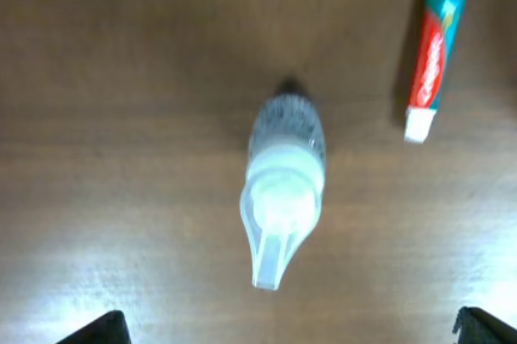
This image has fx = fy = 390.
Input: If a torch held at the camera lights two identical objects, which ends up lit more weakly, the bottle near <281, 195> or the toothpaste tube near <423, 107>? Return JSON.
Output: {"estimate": "the toothpaste tube"}
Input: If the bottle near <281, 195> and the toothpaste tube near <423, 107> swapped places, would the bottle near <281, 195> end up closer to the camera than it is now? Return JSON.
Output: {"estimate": "no"}
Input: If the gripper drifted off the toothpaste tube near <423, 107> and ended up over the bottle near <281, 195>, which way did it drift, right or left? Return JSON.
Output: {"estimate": "left"}
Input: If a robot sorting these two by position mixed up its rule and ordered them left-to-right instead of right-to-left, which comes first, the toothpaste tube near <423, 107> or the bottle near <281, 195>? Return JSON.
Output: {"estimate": "the bottle"}
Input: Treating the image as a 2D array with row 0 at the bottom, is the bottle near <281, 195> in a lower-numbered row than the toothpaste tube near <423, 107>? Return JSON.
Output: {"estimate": "yes"}
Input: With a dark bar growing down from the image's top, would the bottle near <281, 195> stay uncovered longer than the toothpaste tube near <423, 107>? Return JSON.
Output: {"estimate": "yes"}
